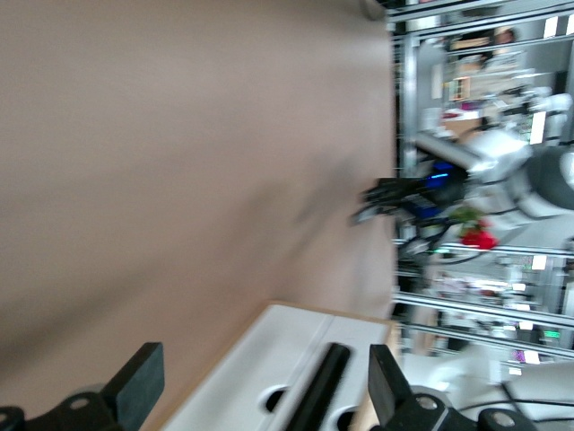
the depth at the drawer at (270, 345), in cm? Reply in plain English.
=> The drawer at (270, 345) appears at a camera distance of 46.8 cm.
How far is the point at (308, 88) from the point at (283, 309), in cm? Reply in plain English.
=> The 3D distance between the point at (308, 88) and the point at (283, 309) comes to 41.8 cm.
what depth is the point at (251, 57) at
Report lengths in cm. Reply in plain English.
=> The picture puts the point at (251, 57) at a depth of 50.1 cm.
As seen in the photo, which lies farther from the camera: the point at (147, 280) or the point at (490, 363)? Reply in plain English.
=> Comparing the point at (147, 280) with the point at (490, 363), the object at greater depth is the point at (490, 363).
